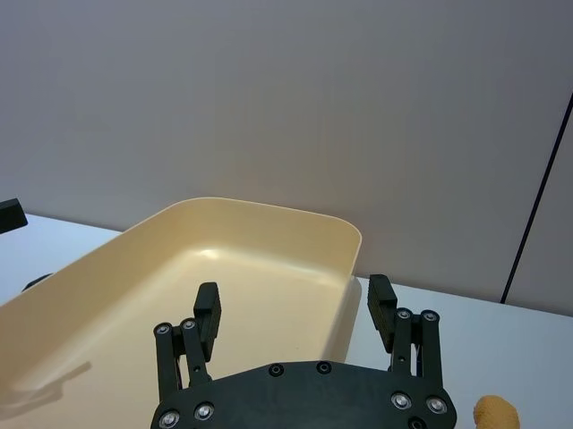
camera range to the point at (x=543, y=77) (cm): 30.4
camera range to the orange toy seen at (x=495, y=412) (cm): 22.8
camera range to the point at (x=88, y=162) (cm): 51.4
camera range to the point at (x=18, y=40) (cm): 45.1
camera range to the point at (x=311, y=205) (cm): 43.7
